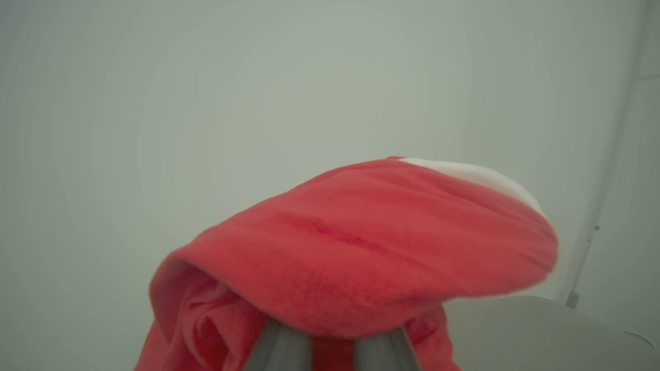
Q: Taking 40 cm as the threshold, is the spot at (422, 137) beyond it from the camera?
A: yes
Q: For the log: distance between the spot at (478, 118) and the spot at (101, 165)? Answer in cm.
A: 78.2 cm
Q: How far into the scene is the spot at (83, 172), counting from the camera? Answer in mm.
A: 423 mm
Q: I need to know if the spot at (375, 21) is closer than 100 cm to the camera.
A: yes
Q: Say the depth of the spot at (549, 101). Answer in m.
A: 0.627 m
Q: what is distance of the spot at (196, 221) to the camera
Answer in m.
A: 0.511 m
